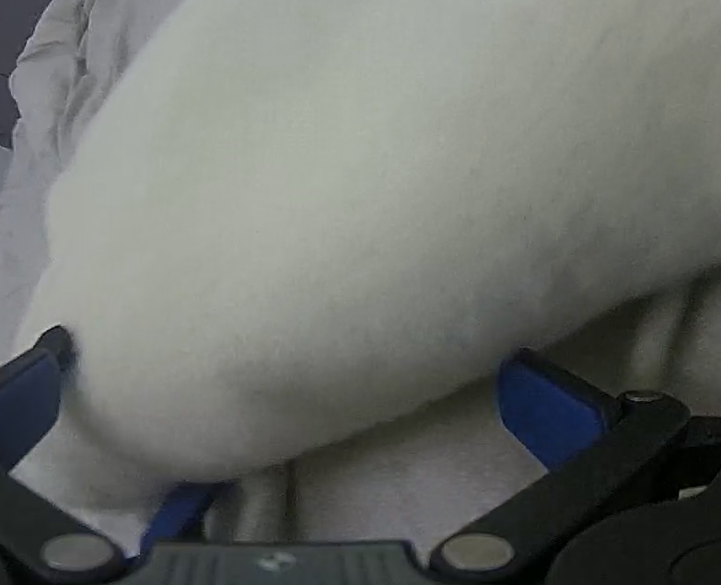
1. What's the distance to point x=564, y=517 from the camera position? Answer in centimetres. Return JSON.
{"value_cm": 6.9}
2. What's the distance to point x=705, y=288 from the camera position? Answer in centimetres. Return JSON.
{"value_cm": 14.4}
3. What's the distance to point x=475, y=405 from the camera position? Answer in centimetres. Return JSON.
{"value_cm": 18.7}
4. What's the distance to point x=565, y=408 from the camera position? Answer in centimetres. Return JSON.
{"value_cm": 10.5}
